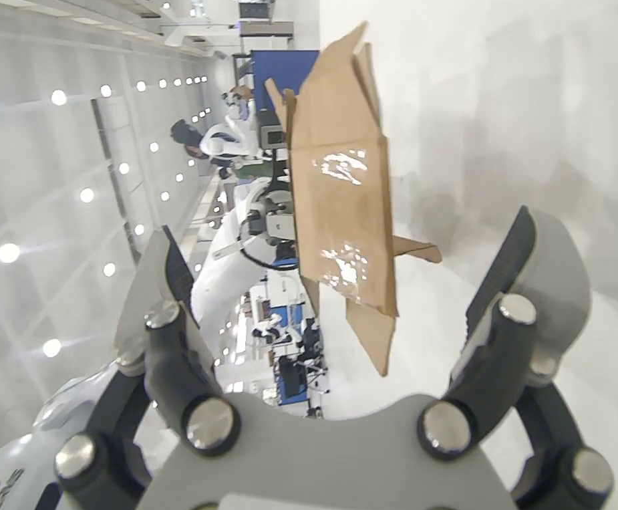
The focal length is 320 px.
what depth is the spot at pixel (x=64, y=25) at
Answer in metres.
4.680 metres
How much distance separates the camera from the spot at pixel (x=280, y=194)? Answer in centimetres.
34.2 centimetres
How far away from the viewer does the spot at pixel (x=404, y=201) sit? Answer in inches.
12.8 inches
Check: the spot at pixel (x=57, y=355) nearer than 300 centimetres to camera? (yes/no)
no
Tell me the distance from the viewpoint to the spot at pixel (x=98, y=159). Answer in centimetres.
546.3 centimetres
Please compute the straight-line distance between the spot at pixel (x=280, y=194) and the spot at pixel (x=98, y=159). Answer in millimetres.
6447 millimetres
